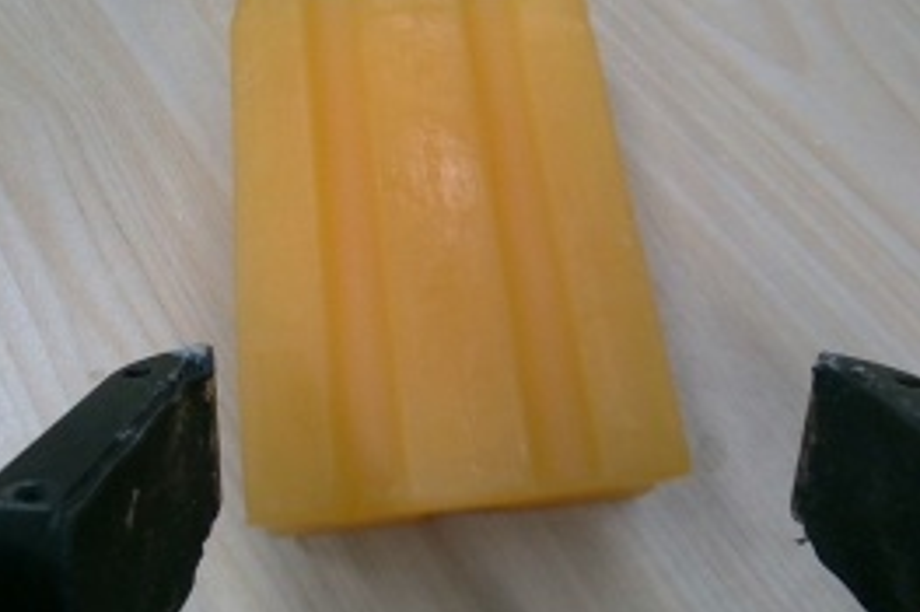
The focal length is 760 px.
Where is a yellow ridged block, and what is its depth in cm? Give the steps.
Position in the image: (456, 372)
Edges: (239, 259), (633, 225)
Size in the image = sqrt((633 - 239)^2 + (259 - 225)^2) = 395 px
True size ≈ 6.9 cm
Depth = focal length * true size / size in the image = 760 * 6.9 / 395 = 13.3 cm
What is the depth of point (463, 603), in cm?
14.1
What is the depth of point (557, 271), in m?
0.132
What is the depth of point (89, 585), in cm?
6.4
